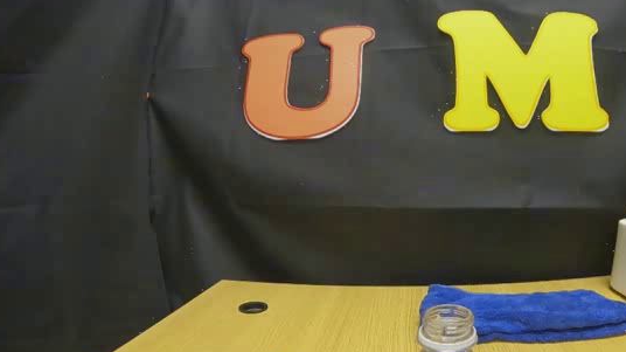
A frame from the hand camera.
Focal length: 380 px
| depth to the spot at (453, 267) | 65.3 centimeters |
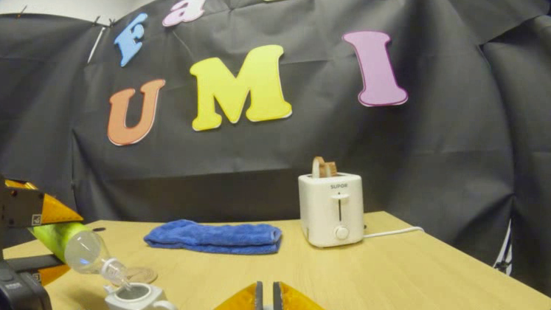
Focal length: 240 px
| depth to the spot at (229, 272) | 36.9 centimeters |
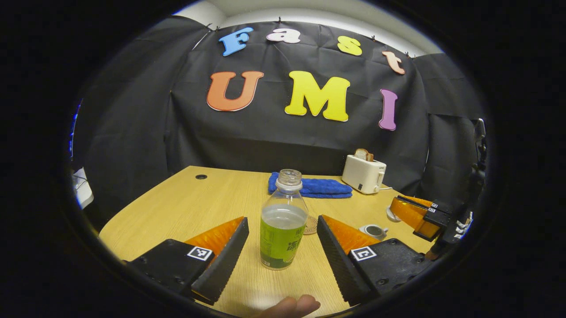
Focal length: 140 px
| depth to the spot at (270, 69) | 59.0 centimeters |
